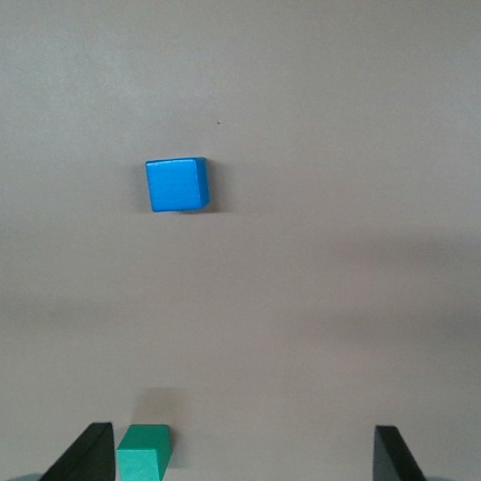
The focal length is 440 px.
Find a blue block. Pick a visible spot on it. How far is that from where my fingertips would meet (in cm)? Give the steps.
Where the fingertips would meet: pixel (249, 437), depth ≈ 16.4 cm
Blue block: pixel (177, 183), depth ≈ 42.8 cm
Forward = object depth - fingertip depth = 42.8 - 16.4 = 26.4 cm
Right of the fingertips ≈ -8.7 cm
Down from the fingertips ≈ -14.9 cm
Straight-line distance = √(forward² + right² + down²) = √(26.4² + (-8.7)² + (-14.9)²) = 31.5 cm
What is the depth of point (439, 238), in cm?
48.8
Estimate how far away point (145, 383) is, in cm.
54.3
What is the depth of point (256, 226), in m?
0.487
